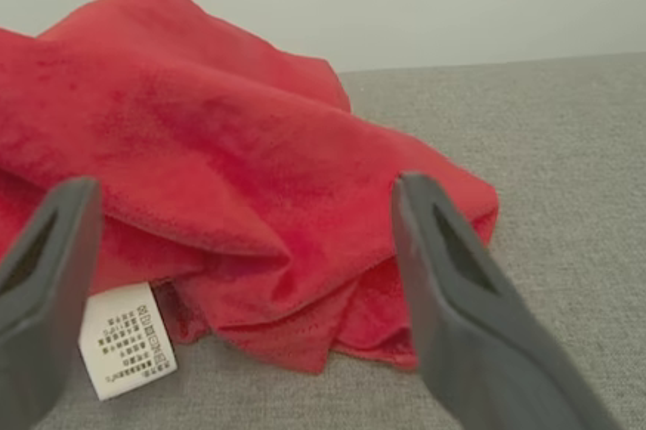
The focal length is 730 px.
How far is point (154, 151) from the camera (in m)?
0.216
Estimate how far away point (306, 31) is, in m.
0.648
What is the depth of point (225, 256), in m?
0.230
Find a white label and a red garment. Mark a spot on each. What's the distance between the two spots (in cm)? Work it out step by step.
White label: pixel (123, 328), depth ≈ 23.0 cm
Red garment: pixel (148, 99), depth ≈ 21.4 cm
Offset in the image plane ≈ 7.2 cm
Depth offset = 23.0 − 21.4 = 1.6 cm
Straight-line distance = √(offset in the image plane² + depth offset²) = √(7.2² + 1.6²) = 7.4 cm
